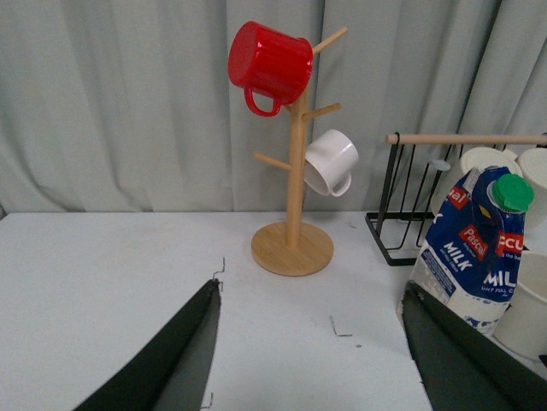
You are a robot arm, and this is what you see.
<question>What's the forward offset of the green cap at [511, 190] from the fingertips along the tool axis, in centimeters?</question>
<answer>Approximately 16.6cm.</answer>
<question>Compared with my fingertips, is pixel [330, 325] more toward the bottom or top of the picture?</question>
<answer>Pixel [330, 325] is closer to the bottom edge than the fingertips.</answer>
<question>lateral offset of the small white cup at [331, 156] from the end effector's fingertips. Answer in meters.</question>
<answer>Roughly 0.068m to the right.</answer>
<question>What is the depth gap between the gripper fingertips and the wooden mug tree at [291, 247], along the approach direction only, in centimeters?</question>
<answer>Roughly 33.8cm ahead of the tips.</answer>
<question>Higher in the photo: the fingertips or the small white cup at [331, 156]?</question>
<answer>In the photo, the small white cup at [331, 156] appears higher than the fingertips.</answer>
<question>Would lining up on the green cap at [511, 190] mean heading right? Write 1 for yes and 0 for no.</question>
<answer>1</answer>
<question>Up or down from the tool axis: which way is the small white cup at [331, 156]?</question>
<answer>It's down.</answer>
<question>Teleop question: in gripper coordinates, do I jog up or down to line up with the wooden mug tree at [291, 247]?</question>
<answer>You'd move down.</answer>
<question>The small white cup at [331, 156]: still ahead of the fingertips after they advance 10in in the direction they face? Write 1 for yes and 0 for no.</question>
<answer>1</answer>
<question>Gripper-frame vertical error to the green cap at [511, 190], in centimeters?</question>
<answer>Move 5.3cm down.</answer>
